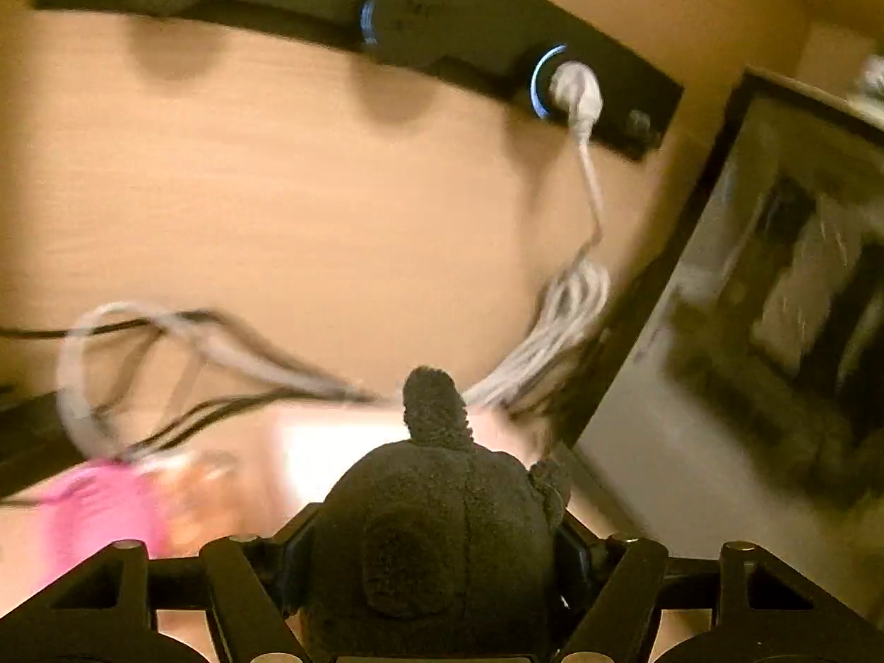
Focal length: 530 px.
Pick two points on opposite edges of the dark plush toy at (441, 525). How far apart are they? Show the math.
Real size ~ 5.1 cm
Edge pixels: (320, 511), (553, 538)
Apparent size = sqrt((553 - 320)**2 + (538 - 511)**2) = 235 px
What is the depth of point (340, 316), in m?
0.422
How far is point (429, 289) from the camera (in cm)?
44.7
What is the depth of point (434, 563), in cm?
9.7
